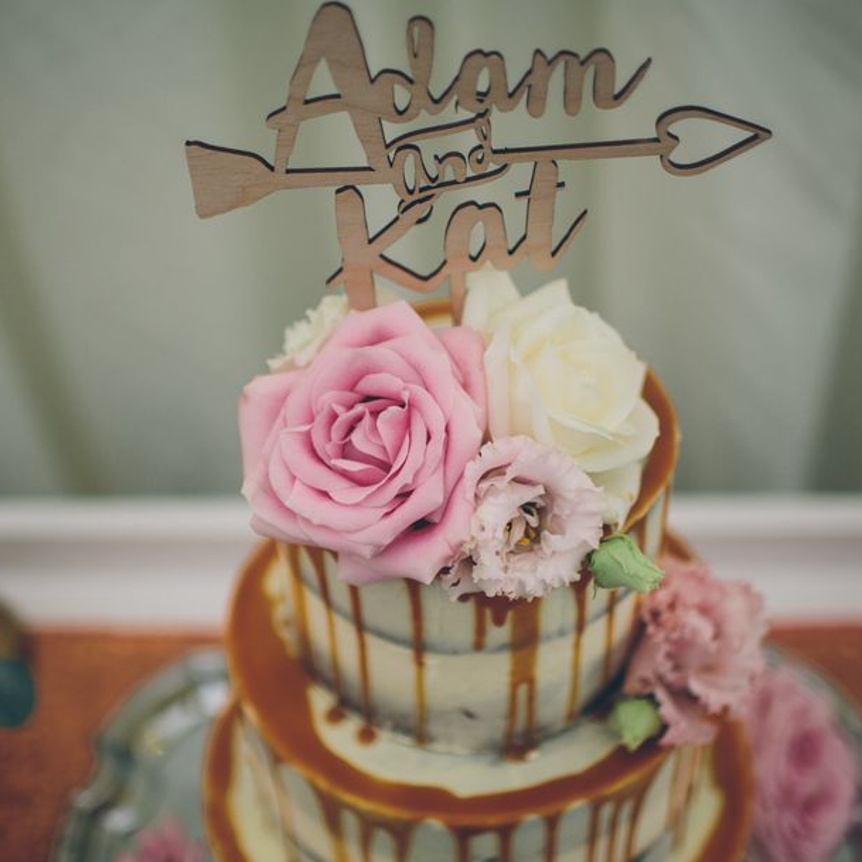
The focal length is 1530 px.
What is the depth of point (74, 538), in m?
0.94
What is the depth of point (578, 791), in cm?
58.0
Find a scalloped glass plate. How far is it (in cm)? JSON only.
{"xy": [170, 786], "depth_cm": 80.4}
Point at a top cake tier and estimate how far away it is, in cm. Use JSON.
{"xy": [469, 636], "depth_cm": 55.1}
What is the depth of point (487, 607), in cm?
54.2
